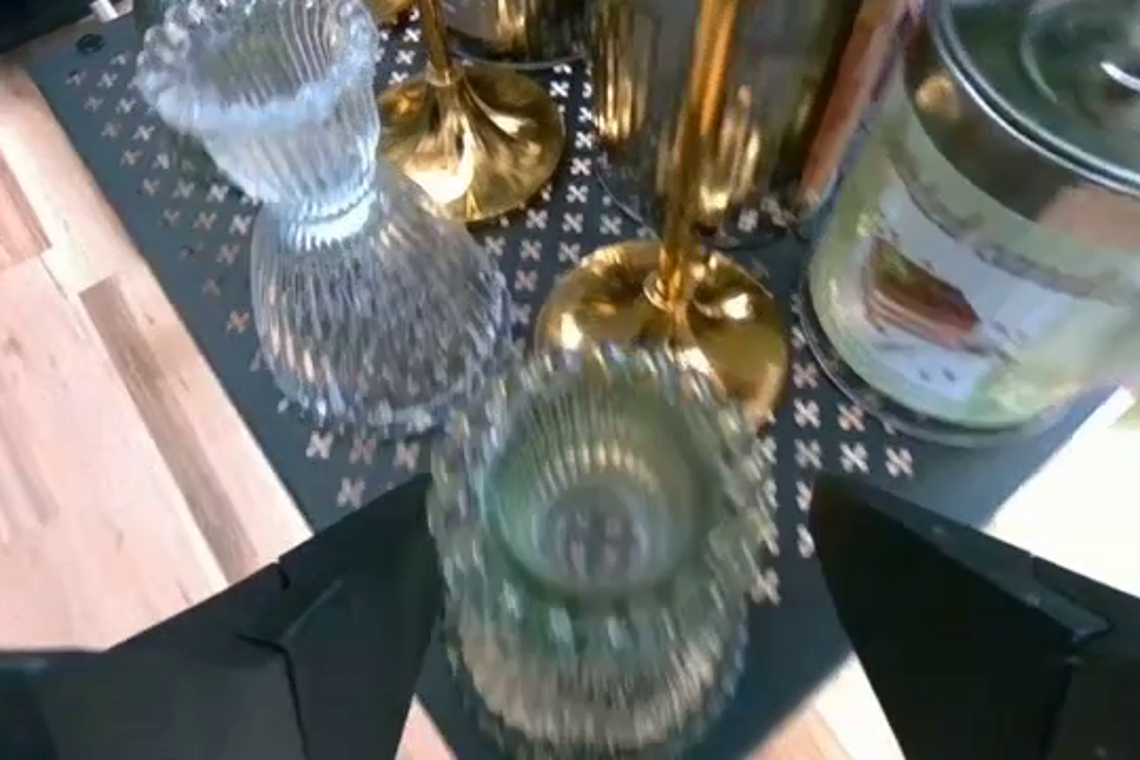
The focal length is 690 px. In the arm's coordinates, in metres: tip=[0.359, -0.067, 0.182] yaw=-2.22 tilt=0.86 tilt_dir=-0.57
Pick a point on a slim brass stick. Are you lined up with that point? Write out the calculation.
Slim brass stick: at (672, 296)
Where the gripper would land, going straight down: (643, 654)
Error right in the picture ≈ 0.009 m
Error up in the picture ≈ 0.061 m
Picture right, in the arm's axes = (cos(yaw), sin(yaw)) = (cos(-2.22), sin(-2.22)) = (-0.605, -0.797)
Picture up, in the arm's axes = (-sin(yaw), cos(yaw)) = (0.797, -0.605)
Move = error right * picture right + error up * picture up = 0.009 * (-0.605, -0.797) + 0.061 * (0.797, -0.605) = (0.043, -0.044) m
Goal = tip + move = (0.359, -0.067) + (0.043, -0.044) = (0.402, -0.111) m
Length of the move = sqrt(0.043^2 + (-0.044)^2) = 0.062 m
Lined up (within 0.02 m)? 0.062 >= 0.02, so no
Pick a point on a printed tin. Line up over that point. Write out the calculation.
Printed tin: at (989, 233)
Where the gripper would land, going straight down: (643, 654)
Error right in the picture ≈ 0.061 m
Error up in the picture ≈ 0.042 m
Picture right, in the arm's axes = (cos(yaw), sin(yaw)) = (cos(-2.22), sin(-2.22)) = (-0.605, -0.797)
Picture up, in the arm's axes = (-sin(yaw), cos(yaw)) = (0.797, -0.605)
Move = error right * picture right + error up * picture up = 0.061 * (-0.605, -0.797) + 0.042 * (0.797, -0.605) = (-0.003, -0.074) m
Goal = tip + move = (0.359, -0.067) + (-0.003, -0.074) = (0.356, -0.141) m
Length of the move = sqrt((-0.003)^2 + (-0.074)^2) = 0.074 m
Lined up before moving (within 0.02 m)? 0.074 >= 0.02, so no
